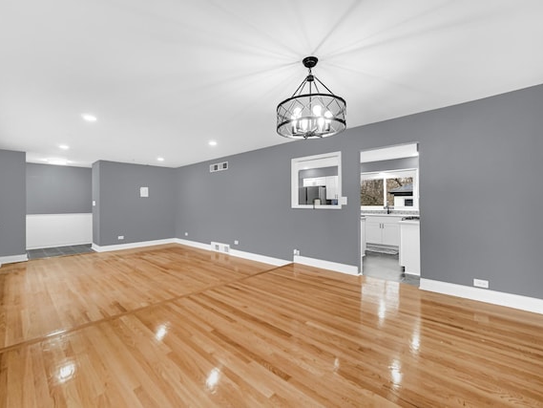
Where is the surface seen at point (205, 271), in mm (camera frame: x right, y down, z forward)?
(-1283, 1322, 4777)

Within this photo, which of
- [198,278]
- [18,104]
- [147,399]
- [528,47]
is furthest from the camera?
[198,278]

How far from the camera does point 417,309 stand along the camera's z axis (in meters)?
2.85

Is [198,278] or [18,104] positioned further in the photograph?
[198,278]

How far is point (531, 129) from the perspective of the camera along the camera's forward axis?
2.73 metres

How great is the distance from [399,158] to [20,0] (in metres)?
7.12

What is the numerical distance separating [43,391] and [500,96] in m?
5.10

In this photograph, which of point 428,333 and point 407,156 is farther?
point 407,156

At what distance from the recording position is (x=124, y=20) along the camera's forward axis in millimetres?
1709

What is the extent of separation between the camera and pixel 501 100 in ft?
9.50

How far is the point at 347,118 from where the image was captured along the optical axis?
3.71m

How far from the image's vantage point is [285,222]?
510 centimetres

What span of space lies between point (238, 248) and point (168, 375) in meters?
4.34

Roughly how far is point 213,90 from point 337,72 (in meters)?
1.37

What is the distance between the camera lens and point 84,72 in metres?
2.36

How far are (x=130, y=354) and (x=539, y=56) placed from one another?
438cm

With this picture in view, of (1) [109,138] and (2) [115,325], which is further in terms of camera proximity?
(1) [109,138]

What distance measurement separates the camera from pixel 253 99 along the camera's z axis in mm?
3043

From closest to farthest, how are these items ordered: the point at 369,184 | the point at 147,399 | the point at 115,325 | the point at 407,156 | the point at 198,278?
the point at 147,399 < the point at 115,325 < the point at 198,278 < the point at 407,156 < the point at 369,184

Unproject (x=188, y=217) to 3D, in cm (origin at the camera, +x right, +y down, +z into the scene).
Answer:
(-262, 42, 773)

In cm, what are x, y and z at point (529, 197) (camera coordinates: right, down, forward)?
(290, -8, 274)

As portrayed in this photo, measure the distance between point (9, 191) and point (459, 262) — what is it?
8.62 metres

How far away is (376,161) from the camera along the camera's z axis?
7.10 meters
